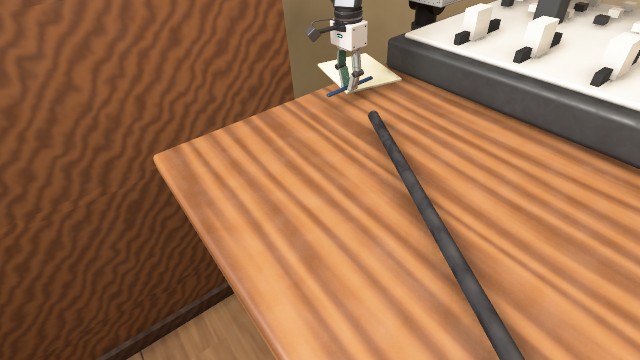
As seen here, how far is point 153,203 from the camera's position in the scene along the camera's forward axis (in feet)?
3.234

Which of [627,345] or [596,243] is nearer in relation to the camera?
[627,345]

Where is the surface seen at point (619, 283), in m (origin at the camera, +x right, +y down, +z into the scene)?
(0.411, 0.142, 0.486)

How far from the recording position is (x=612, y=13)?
957 mm

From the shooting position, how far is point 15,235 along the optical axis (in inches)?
32.09

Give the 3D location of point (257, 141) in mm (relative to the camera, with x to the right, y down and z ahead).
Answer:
(-144, -89, 816)

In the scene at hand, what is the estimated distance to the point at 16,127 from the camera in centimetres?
71.6

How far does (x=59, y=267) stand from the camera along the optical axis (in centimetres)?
91.6

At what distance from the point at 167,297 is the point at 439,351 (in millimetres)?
1024

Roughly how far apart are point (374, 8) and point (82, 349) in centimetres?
243.7

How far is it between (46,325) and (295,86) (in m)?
1.828

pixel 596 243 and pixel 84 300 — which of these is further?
pixel 84 300

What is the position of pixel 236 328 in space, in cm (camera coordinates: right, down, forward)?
(-29.6, 52.6, 125.4)

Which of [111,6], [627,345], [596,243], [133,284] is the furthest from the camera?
[133,284]

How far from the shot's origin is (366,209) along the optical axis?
62.7cm

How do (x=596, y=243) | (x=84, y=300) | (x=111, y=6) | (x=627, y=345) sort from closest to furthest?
1. (x=627, y=345)
2. (x=596, y=243)
3. (x=111, y=6)
4. (x=84, y=300)

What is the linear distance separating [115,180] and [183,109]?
246 millimetres

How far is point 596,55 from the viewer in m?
0.798

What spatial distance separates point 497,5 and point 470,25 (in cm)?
34.6

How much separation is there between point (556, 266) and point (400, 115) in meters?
0.471

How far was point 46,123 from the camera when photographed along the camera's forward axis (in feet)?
2.437

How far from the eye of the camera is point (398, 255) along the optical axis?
21.53 inches

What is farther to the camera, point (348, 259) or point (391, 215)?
point (391, 215)
